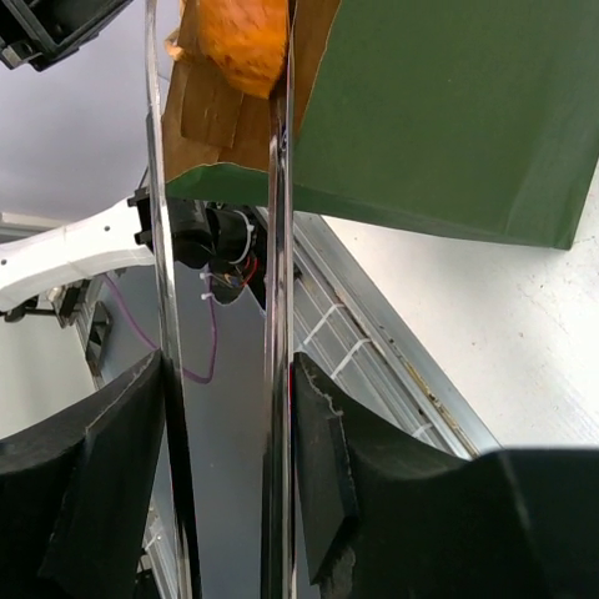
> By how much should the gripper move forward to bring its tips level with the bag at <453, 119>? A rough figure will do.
About 11cm
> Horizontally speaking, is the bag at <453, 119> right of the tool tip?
Yes
